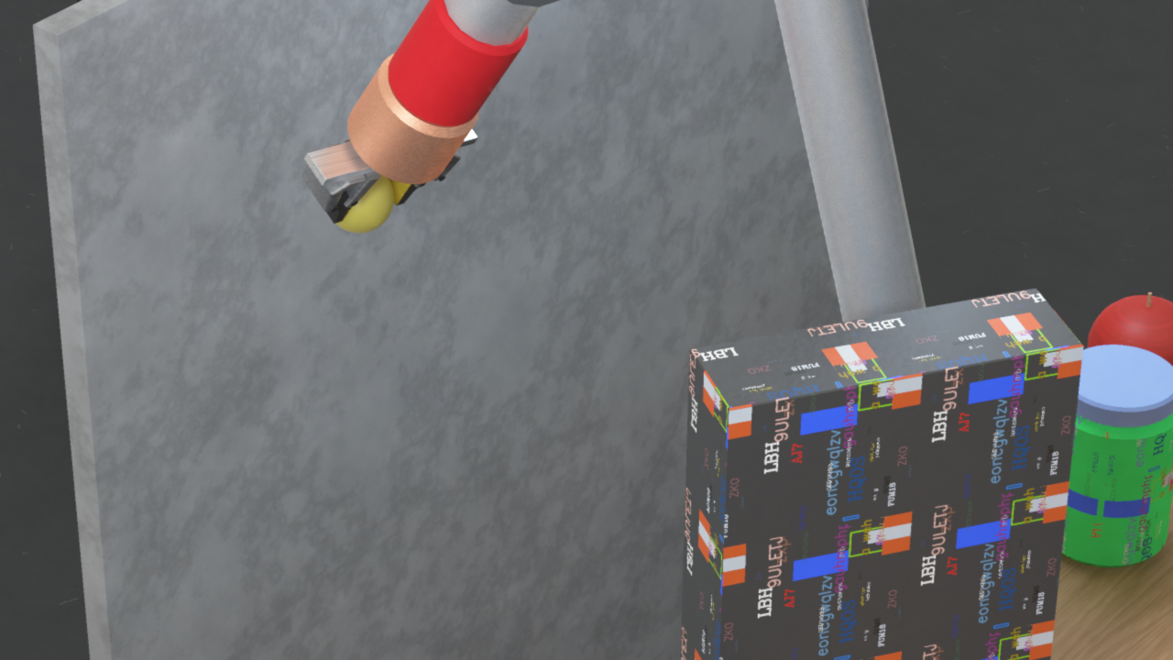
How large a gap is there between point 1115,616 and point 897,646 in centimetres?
28.5

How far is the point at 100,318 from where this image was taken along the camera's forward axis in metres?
2.00

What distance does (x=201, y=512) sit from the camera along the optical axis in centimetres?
214.9

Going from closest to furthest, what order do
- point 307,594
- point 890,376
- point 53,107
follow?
point 890,376, point 53,107, point 307,594

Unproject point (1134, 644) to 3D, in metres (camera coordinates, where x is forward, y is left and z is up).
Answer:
(2.059, -0.332, -0.191)

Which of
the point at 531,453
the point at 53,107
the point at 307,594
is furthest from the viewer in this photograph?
the point at 531,453

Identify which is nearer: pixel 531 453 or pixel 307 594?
pixel 307 594

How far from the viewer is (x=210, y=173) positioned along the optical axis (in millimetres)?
2037

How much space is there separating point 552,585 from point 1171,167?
5.974 ft

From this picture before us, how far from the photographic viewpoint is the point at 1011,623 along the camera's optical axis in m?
1.86

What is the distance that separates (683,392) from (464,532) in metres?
0.26

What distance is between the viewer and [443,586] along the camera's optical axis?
7.899 feet

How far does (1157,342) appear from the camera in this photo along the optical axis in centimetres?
223.4

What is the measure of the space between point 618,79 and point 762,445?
66.6cm

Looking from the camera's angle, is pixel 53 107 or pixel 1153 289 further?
pixel 1153 289

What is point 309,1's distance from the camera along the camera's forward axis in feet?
6.74

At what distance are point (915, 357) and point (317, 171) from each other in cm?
34.9

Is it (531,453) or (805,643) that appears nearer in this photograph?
(805,643)

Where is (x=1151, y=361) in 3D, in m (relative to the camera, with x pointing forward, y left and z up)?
(2.100, -0.349, -0.020)

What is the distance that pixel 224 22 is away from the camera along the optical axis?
199.9 cm

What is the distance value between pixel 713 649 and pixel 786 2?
34.6 centimetres

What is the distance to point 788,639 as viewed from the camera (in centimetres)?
181.6

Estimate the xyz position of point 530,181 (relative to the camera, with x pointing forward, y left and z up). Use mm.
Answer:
(2316, 38, 101)
